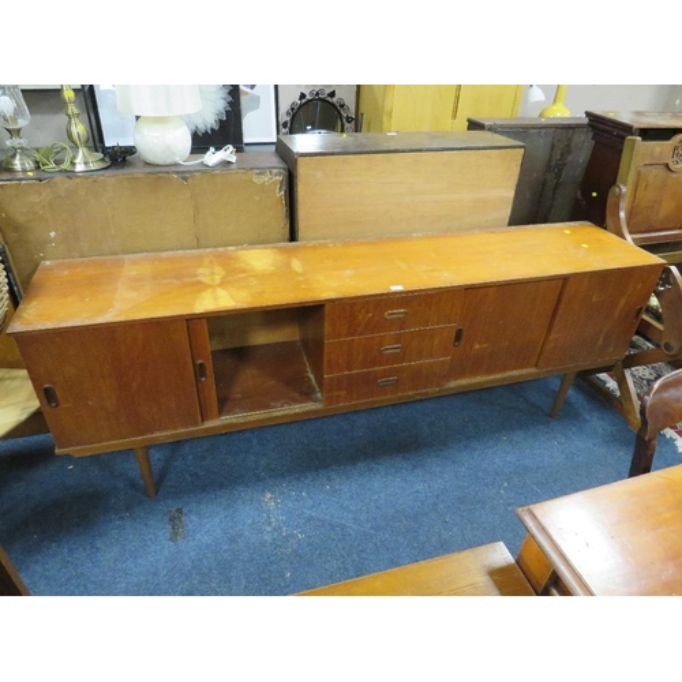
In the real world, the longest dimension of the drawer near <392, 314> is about 1.5 ft.
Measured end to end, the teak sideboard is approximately 6.9 ft.
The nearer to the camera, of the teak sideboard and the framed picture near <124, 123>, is the teak sideboard.
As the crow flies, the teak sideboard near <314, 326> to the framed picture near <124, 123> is 5.8 ft.
